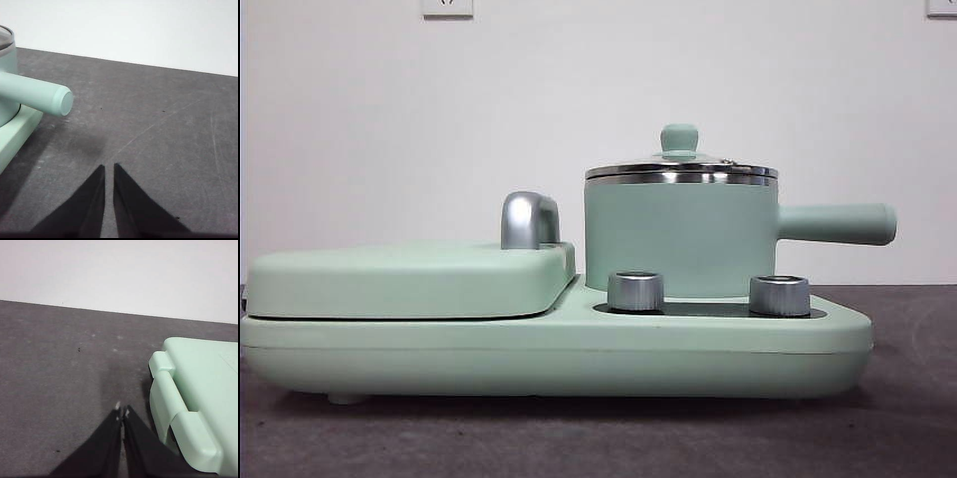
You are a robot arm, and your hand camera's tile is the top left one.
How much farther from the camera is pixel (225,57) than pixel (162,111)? Approx. 233 mm.
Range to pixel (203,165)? Approx. 334 mm.
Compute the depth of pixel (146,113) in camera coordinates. Approx. 446 mm.
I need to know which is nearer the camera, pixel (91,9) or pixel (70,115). Pixel (70,115).
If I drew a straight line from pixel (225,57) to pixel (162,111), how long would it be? Approx. 372 mm.
